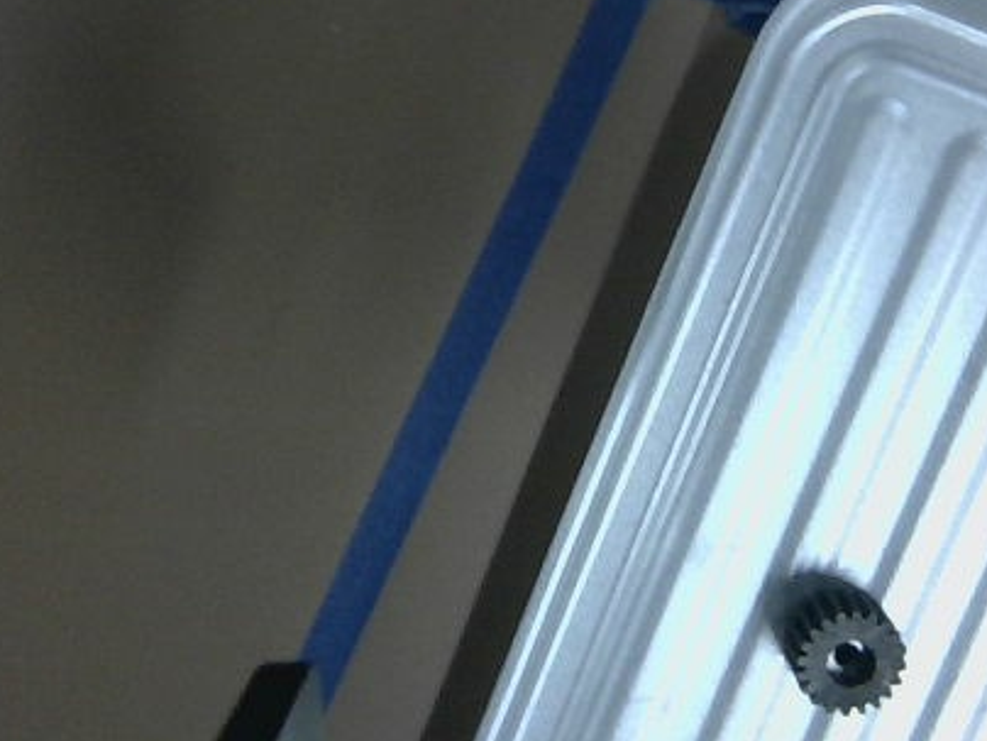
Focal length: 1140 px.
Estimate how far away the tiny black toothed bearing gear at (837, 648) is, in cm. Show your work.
True size: about 2.0 cm
Edges: (797, 678), (884, 615)
Size in the image = sqrt((884 - 797)^2 + (678 - 615)^2) = 107 px
Distance from the camera = focal length * true size / size in the image = 1140 * 2.0 / 107 = 21.3 cm
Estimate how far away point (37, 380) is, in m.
0.225
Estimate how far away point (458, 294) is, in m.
0.222
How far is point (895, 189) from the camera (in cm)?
21.7
